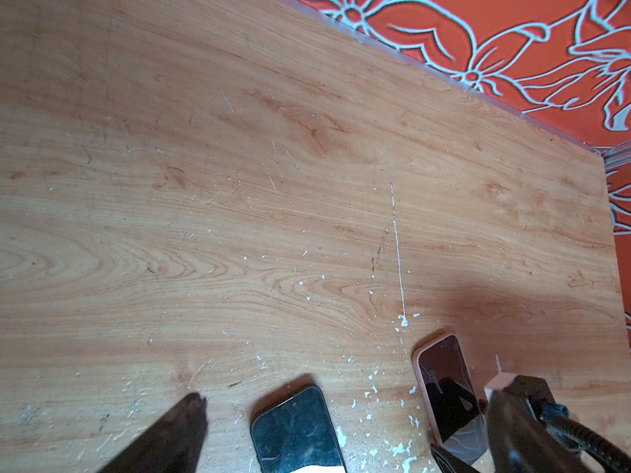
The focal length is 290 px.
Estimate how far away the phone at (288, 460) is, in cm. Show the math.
Actual span ≈ 7.6 cm
Edges: (261, 469), (338, 445)
Apparent span = √((338 - 261)² + (469 - 445)²) = 81 px
Depth = focal length · actual span / apparent span = 290 · 7.6 / 81 = 27.2 cm
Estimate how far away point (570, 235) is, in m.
0.543
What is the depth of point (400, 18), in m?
0.410
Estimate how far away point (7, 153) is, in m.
0.232
